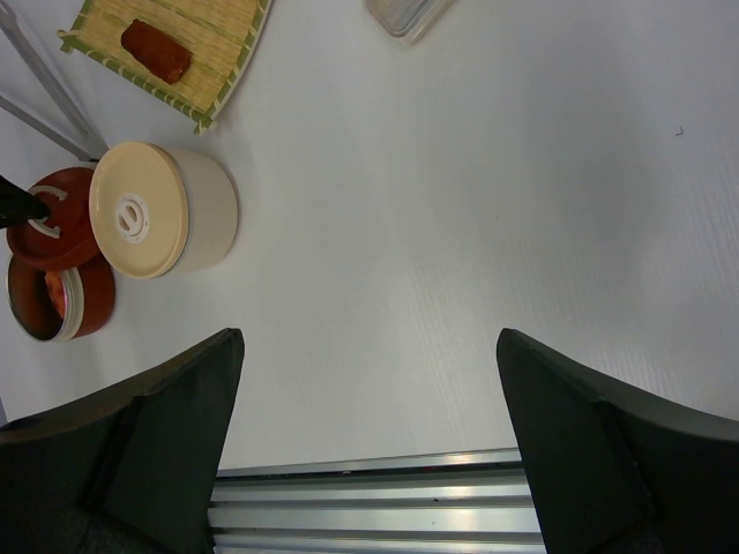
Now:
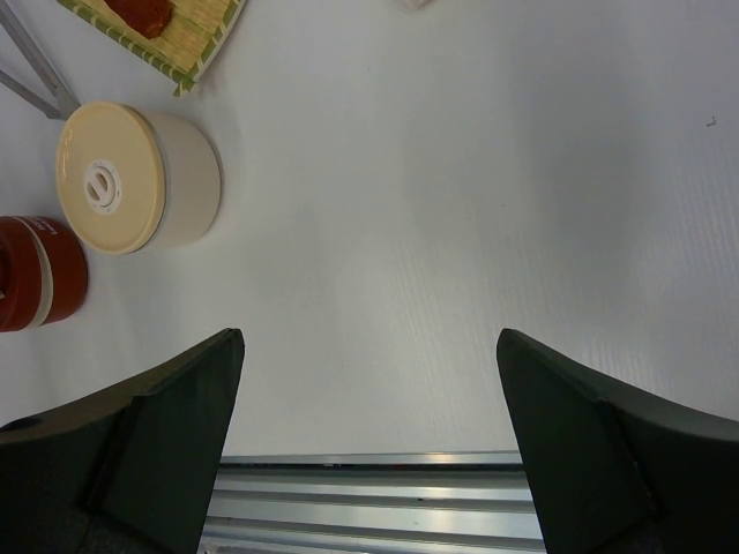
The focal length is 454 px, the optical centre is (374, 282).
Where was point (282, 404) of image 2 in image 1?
[301, 414]
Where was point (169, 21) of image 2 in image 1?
[188, 67]
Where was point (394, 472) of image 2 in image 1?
[410, 475]
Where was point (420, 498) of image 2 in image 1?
[436, 498]
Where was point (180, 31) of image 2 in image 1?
[198, 76]
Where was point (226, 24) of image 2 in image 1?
[239, 68]
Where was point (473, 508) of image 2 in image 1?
[487, 505]
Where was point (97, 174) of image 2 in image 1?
[127, 207]
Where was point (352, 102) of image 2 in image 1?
[355, 130]
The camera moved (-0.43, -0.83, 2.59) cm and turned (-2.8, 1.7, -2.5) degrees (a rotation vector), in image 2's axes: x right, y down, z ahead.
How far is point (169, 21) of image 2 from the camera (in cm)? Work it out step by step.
Match in image 1: (188, 67)
Lens distortion: small
Corrected for the turn = (188, 67) rotated by (2.8, -1.7, 2.5) degrees = (178, 28)
Disparity in x = 178 - 169 = 9 px, too small to triangulate
Depth ≈ 36.8 cm
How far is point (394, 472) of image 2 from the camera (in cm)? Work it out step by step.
Match in image 1: (410, 475)
Lens distortion: small
Corrected for the turn = (410, 475) rotated by (2.8, -1.7, 2.5) degrees = (388, 450)
Disparity in y = 450 - 472 = -22 px
Pixels from centre = 450 - 282 = 168 px
Depth = (focal length · move down - pixels from centre · move ahead) / disparity = (454 · (-0.83) - 168 · 2.59) / (-22) = (-376.82 - 435.12) / (-22) = -811.94 / (-22) = 36.9 cm
